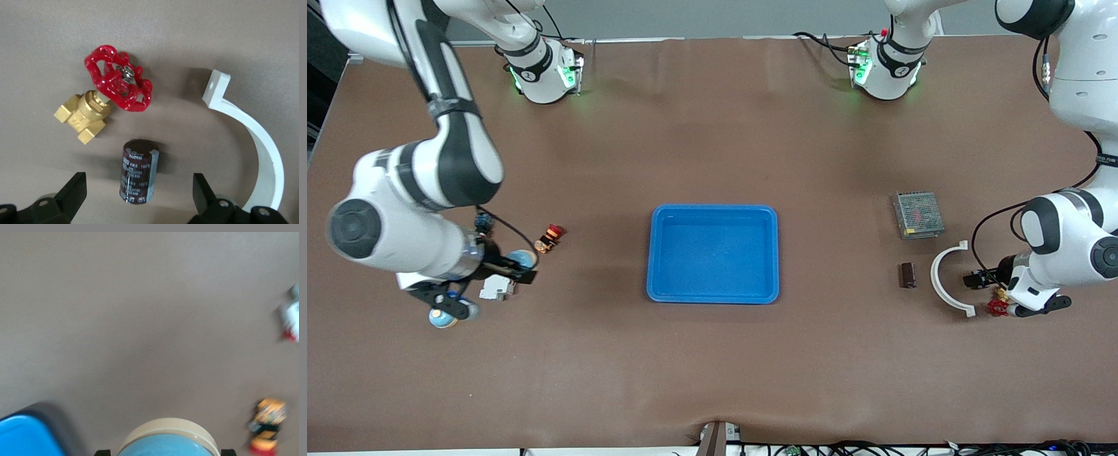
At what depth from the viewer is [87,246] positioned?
375 mm

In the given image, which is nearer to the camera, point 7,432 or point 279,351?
point 279,351

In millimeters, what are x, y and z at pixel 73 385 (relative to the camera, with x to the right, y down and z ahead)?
(-107, 59, 416)

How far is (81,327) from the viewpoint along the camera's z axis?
15.65 inches

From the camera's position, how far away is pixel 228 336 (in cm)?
37.4

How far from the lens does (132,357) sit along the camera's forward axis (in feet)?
1.302

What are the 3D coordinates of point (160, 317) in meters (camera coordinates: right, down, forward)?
(0.015, -0.034, 0.381)

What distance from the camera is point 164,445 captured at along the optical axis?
12.9 centimetres

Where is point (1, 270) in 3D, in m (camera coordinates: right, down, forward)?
(-0.189, -0.095, 0.396)

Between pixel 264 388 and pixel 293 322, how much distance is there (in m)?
0.105

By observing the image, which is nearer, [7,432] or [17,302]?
[17,302]

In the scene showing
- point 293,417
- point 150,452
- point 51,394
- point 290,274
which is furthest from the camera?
point 51,394

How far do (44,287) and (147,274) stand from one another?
136 mm

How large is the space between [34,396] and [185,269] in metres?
0.279

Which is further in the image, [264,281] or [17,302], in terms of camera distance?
[17,302]

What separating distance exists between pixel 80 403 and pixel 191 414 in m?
0.162

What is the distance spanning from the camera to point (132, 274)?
1.226ft

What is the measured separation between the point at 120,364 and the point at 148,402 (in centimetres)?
6.8

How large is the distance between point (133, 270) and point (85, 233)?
7.5cm

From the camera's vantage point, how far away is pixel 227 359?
1.246 feet

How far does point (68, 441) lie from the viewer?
436mm

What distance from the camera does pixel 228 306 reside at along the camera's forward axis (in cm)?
36.6

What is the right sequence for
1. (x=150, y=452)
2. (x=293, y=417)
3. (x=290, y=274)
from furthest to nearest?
(x=293, y=417) > (x=290, y=274) > (x=150, y=452)
